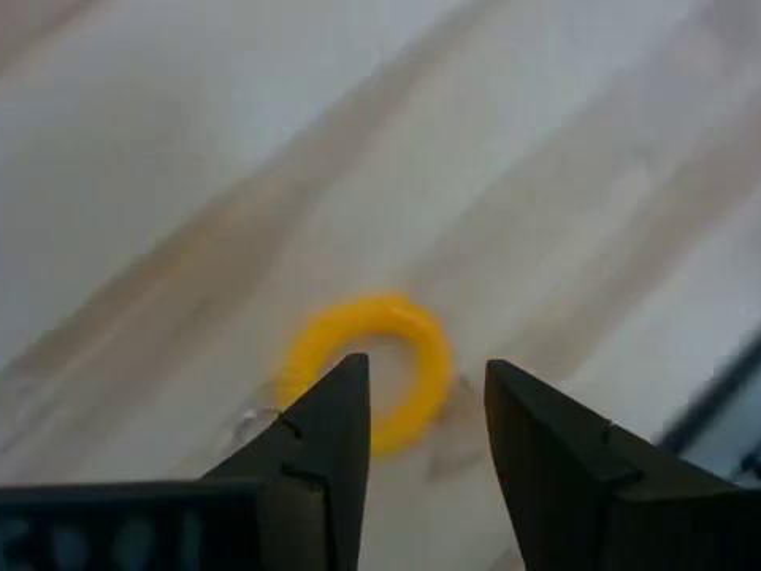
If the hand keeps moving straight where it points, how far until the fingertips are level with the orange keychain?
4.3 centimeters
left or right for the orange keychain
left
